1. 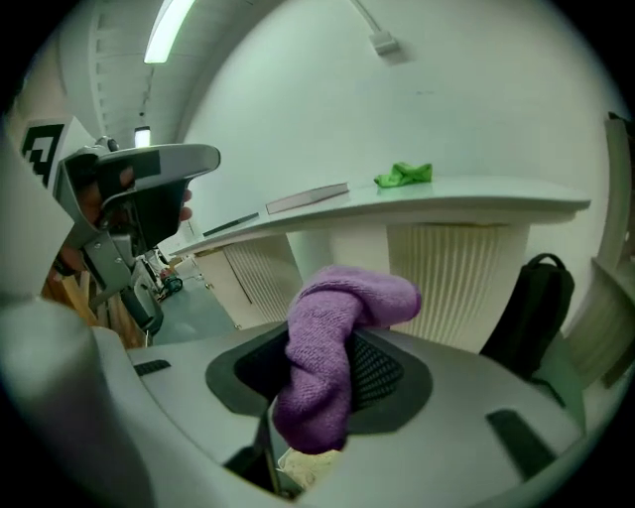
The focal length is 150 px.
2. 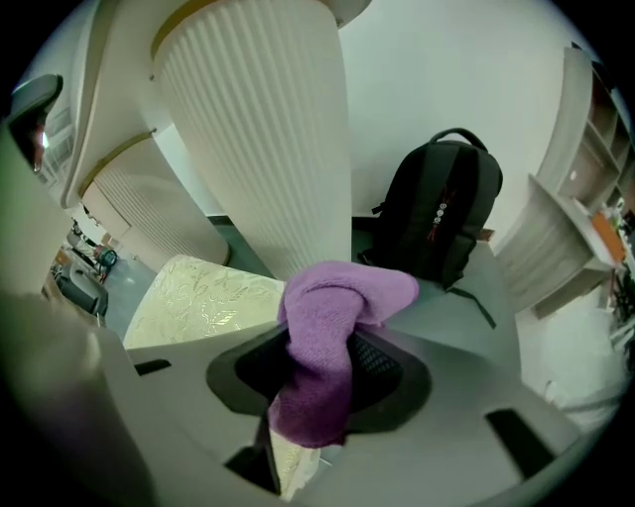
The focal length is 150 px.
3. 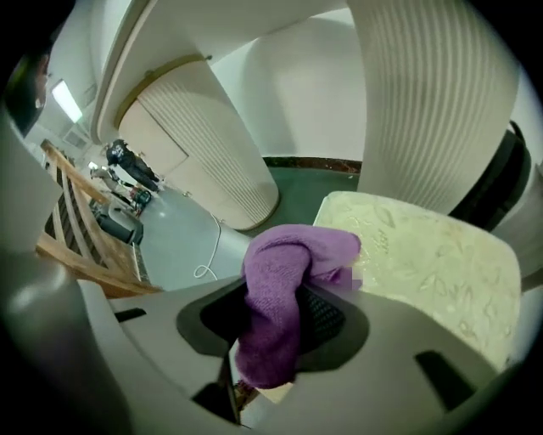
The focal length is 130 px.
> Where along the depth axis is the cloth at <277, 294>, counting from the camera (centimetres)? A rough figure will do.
8
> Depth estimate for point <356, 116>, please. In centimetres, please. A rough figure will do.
39
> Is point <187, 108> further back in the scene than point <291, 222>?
nope
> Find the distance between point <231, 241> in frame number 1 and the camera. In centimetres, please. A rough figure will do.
28
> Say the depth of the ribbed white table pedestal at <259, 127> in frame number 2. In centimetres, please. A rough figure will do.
13
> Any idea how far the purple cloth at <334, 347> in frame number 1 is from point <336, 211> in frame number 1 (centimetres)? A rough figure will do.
12
